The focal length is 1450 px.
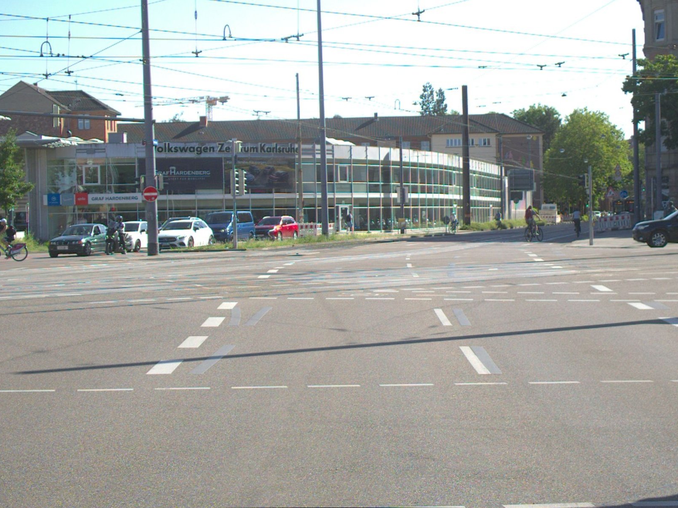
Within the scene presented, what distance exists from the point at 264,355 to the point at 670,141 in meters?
63.4

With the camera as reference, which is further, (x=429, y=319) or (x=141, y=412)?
(x=429, y=319)

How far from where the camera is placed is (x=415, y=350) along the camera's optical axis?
17.2 metres

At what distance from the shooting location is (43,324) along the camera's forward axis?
20.8m

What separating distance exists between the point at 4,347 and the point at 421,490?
33.6 ft

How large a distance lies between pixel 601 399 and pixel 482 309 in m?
10.7

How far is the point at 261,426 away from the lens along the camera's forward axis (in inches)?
431

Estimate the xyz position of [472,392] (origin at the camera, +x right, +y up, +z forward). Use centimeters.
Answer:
(120, -124, 1312)

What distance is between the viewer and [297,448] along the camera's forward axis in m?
9.91

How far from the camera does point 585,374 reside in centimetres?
1463

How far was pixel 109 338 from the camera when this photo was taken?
18.7 m

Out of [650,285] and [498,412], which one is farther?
[650,285]

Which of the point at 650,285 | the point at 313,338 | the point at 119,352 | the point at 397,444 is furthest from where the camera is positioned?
the point at 650,285

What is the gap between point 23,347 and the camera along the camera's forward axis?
1752cm

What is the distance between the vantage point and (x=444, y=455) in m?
9.65

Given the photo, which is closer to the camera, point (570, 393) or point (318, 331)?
point (570, 393)

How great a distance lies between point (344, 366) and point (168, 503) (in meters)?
7.74

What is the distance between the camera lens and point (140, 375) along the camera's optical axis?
1465 centimetres

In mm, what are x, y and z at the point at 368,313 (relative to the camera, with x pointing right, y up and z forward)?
(466, -915, 22640)

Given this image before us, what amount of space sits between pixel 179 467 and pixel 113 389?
4.51 m

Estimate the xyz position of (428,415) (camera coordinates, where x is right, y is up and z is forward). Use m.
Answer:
(0.71, -1.28, 11.53)

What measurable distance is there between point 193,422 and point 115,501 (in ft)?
10.6

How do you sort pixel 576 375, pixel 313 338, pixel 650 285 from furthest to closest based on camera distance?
pixel 650 285, pixel 313 338, pixel 576 375
